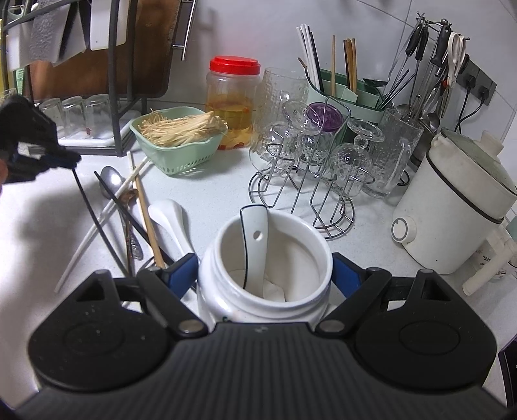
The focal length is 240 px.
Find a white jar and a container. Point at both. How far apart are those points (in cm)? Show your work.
White jar: pixel (299, 263), depth ≈ 14.2 cm
Container: pixel (232, 78), depth ≈ 36.7 cm
Offset in the image plane ≈ 25.5 cm
Depth offset = 36.7 - 14.2 = 22.5 cm
Distance = √(offset in the image plane² + depth offset²) = √(25.5² + 22.5²) = 34.0 cm
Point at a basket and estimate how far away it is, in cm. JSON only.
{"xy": [176, 159], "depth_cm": 32.4}
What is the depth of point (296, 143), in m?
0.331
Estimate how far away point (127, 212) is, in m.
0.273
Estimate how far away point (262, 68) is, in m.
0.444
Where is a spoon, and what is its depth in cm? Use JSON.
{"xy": [110, 175], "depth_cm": 30.2}
